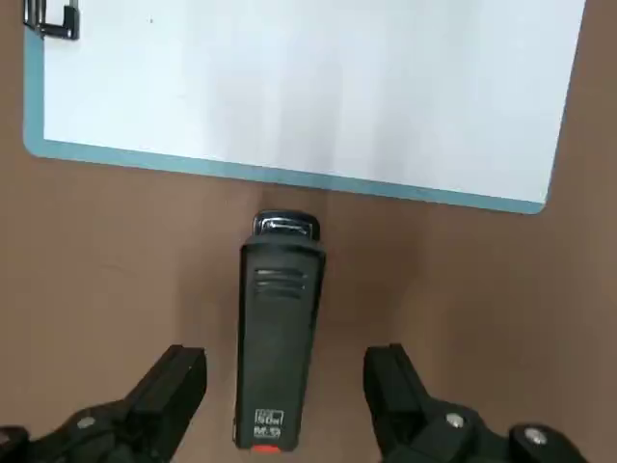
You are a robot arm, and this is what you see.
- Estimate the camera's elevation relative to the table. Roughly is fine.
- 22cm
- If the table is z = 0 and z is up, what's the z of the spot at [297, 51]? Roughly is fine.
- 0cm
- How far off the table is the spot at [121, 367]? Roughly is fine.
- 0cm
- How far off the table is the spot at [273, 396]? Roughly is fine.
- 6cm
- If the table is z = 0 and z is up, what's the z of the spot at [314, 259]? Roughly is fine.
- 7cm
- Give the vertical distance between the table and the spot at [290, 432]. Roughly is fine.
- 5cm
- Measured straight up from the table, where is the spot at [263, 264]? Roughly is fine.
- 7cm
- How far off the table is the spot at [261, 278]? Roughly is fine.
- 7cm
